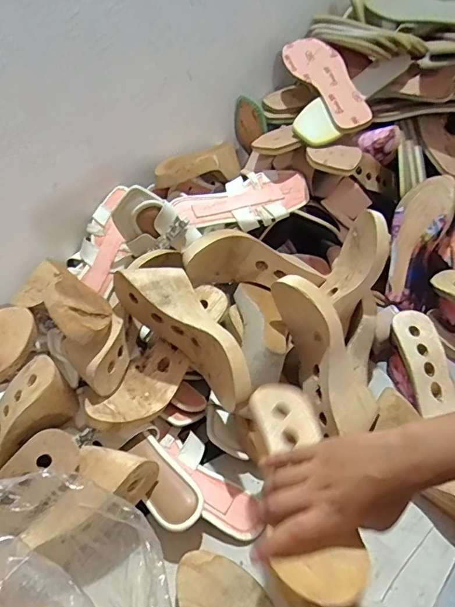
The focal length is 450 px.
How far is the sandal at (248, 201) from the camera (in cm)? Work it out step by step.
Endpoints: (180, 217), (306, 181)
Real size ~ 21.7 cm
Apparent size = sqrt((306 - 180)**2 + (217 - 181)**2) = 131 px
Distance = focal length * real size / apparent size = 450 * 21.7 / 131 = 74.5 cm
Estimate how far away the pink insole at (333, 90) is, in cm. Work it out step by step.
Endpoints: (295, 40), (368, 124)
Real size ~ 18.9 cm
Apparent size = sqrt((368 - 295)**2 + (124 - 40)**2) = 111 px
Distance = focal length * real size / apparent size = 450 * 18.9 / 111 = 76.6 cm
